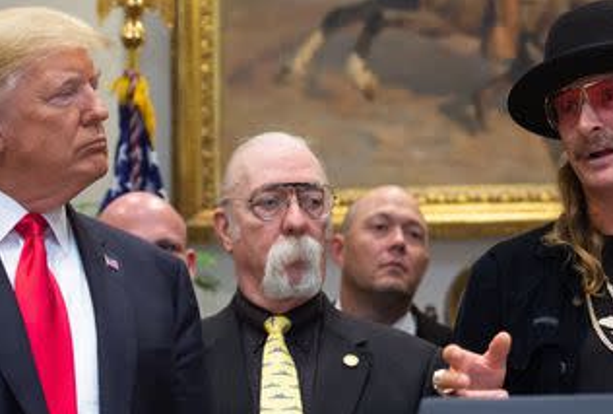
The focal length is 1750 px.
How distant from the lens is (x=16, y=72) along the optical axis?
3.41m

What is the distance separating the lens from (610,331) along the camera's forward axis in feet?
11.4

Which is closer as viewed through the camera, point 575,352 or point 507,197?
point 575,352

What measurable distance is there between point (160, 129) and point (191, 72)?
0.34m

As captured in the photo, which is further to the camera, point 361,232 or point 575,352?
point 361,232

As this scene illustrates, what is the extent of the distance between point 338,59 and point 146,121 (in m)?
1.43

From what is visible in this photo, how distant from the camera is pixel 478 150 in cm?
899

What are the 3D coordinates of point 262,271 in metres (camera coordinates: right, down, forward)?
(-0.11, 0.16, 4.41)

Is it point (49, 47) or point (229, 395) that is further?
point (229, 395)

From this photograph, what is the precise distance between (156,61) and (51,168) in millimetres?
5753

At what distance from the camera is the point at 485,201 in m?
8.91

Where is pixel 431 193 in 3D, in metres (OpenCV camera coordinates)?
(0.64, -0.07, 8.92)

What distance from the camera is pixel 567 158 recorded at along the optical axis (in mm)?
3676

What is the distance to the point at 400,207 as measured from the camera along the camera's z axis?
6.27 meters

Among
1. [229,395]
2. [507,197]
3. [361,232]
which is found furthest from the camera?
[507,197]

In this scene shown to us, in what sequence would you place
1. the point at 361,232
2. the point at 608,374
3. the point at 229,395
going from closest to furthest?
the point at 608,374 → the point at 229,395 → the point at 361,232

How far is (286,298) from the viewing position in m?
4.35

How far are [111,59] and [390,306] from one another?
10.9 ft

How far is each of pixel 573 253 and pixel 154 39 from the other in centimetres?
576

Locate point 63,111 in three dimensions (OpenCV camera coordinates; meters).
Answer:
(-0.47, -0.18, 3.39)

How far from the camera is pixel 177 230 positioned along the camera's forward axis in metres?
6.28

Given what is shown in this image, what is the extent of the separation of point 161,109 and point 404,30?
51.9 inches

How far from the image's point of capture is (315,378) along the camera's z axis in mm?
4190
